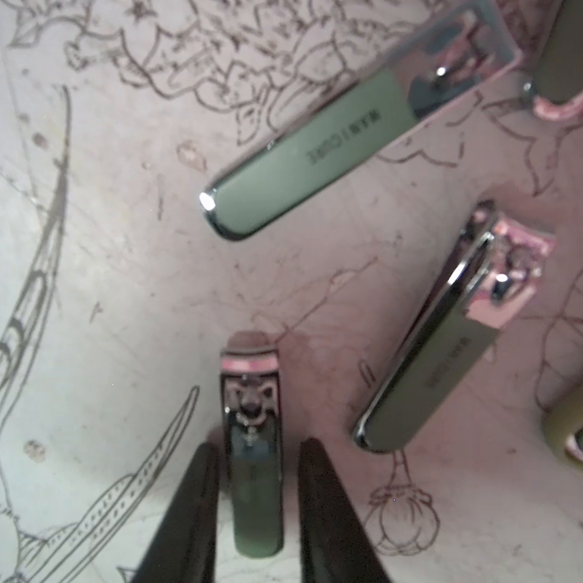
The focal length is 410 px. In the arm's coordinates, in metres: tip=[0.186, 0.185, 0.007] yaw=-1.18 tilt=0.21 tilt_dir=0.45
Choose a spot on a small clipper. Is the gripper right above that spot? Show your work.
Small clipper: pixel (486, 283)
Going straight down, the gripper lands at: (260, 466)
Offset right in the image ~ 0.039 m
Offset up in the image ~ 0.048 m
Image right, in the arm's axes = (cos(yaw), sin(yaw)) = (cos(-1.18), sin(-1.18)) = (0.381, -0.925)
Image up, in the arm's axes = (-sin(yaw), cos(yaw)) = (0.925, 0.381)
Move = offset right * image right + offset up * image up = 0.039 * (0.381, -0.925) + 0.048 * (0.925, 0.381) = (0.059, -0.018) m
Target = tip + move = (0.186, 0.185) + (0.059, -0.018) = (0.245, 0.167) m
Length of the move = sqrt(0.059**2 + (-0.018)**2) = 0.062 m
Lined up (within 0.02 m)? 0.062 >= 0.02, so no
